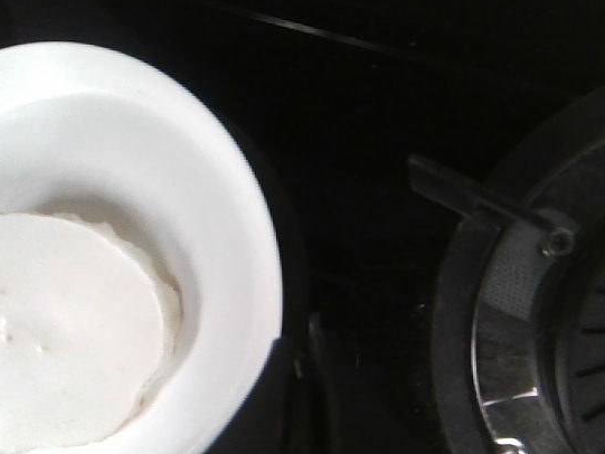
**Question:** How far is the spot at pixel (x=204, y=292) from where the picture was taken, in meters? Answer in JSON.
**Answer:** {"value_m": 0.193}

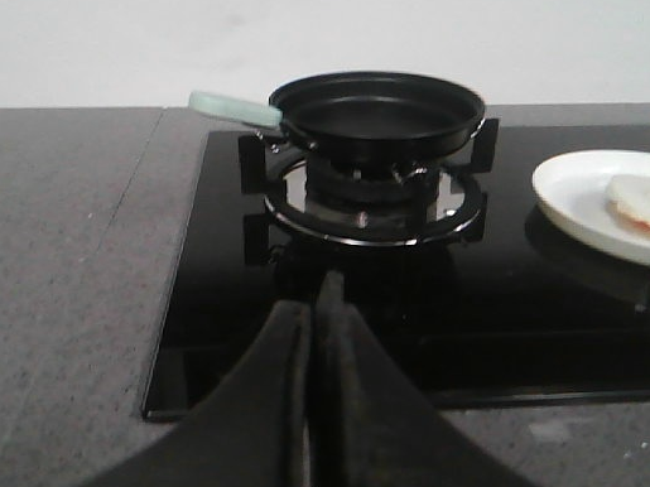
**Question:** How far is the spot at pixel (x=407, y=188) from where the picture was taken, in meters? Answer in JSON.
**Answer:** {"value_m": 0.458}

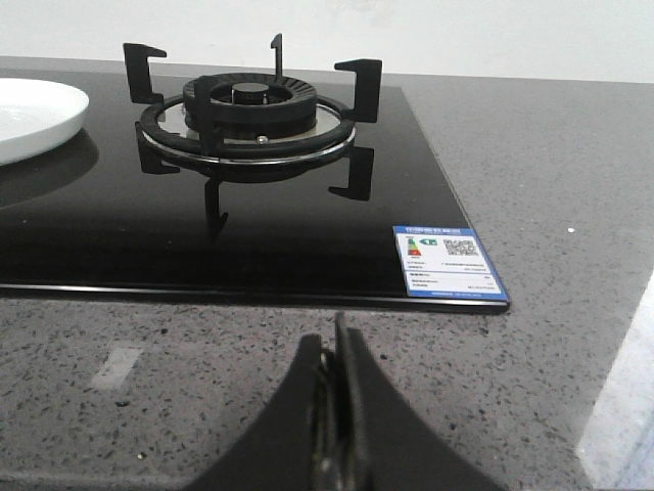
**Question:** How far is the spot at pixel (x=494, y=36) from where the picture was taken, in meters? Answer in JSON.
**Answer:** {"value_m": 0.661}

